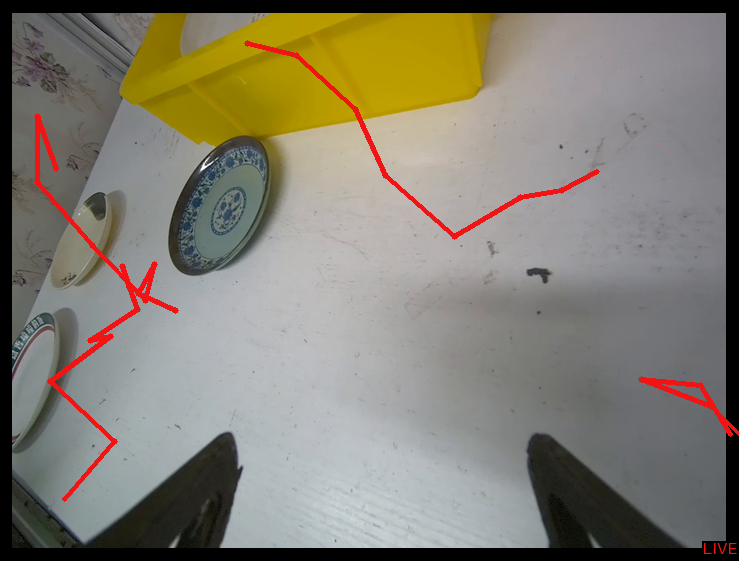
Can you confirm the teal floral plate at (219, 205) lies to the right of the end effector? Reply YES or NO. NO
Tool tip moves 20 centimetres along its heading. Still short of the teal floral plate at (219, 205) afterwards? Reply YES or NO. YES
